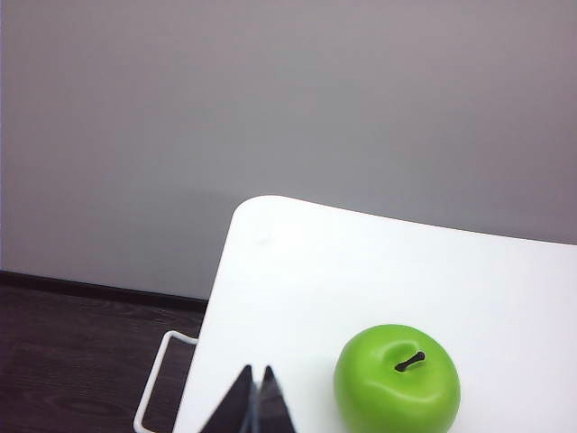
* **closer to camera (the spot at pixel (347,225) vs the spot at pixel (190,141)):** The spot at pixel (347,225)
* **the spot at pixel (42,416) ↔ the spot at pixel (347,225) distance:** 0.861 m
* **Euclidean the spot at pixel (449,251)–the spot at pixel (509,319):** 0.094 m
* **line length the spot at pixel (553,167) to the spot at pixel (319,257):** 0.615 m
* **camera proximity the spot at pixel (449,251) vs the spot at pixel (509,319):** The spot at pixel (509,319)
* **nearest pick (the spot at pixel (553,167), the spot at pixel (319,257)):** The spot at pixel (319,257)
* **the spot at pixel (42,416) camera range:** 0.894 m
